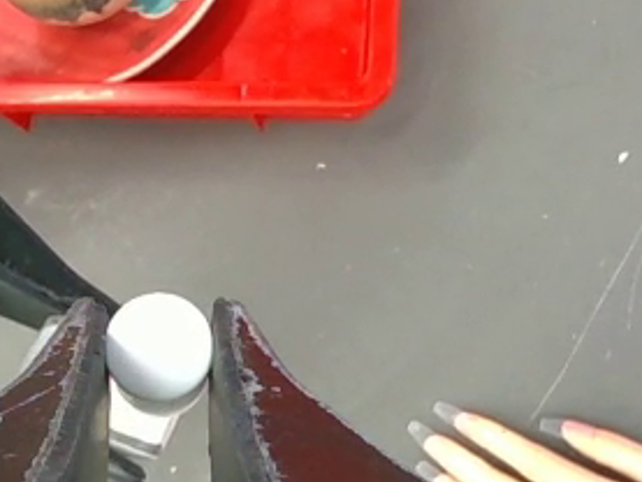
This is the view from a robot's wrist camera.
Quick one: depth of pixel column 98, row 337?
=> Approx. 122 mm.
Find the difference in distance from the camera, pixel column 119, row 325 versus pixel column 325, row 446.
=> Approx. 37 mm.
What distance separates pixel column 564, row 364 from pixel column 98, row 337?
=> Approx. 406 mm.
